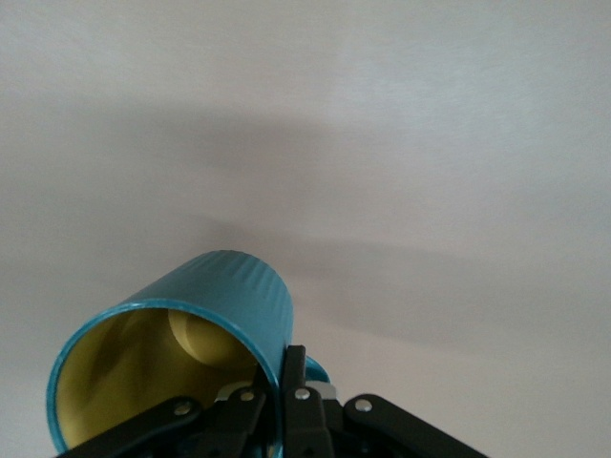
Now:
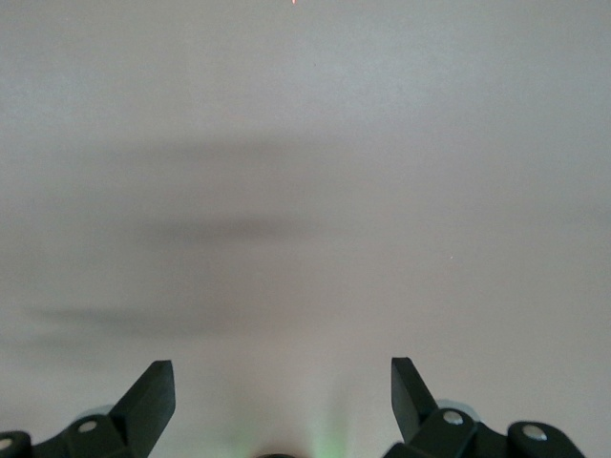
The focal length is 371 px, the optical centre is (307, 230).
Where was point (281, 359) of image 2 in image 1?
out of view
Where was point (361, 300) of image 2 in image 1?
out of view
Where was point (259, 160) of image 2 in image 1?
[426, 206]
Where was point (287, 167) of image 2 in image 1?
[472, 228]
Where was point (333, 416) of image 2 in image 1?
out of view
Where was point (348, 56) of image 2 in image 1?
out of view
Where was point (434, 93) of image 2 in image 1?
out of view
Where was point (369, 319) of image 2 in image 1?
out of view
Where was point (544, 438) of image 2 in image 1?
on the gripper
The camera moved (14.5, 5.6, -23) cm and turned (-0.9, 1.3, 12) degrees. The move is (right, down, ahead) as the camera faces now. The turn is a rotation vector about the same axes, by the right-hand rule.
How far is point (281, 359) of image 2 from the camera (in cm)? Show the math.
In image 1: out of view, so can't triangulate
Depth ≈ 61.5 cm
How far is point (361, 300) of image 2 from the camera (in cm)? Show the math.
In image 1: out of view, so can't triangulate
Depth ≈ 58.1 cm
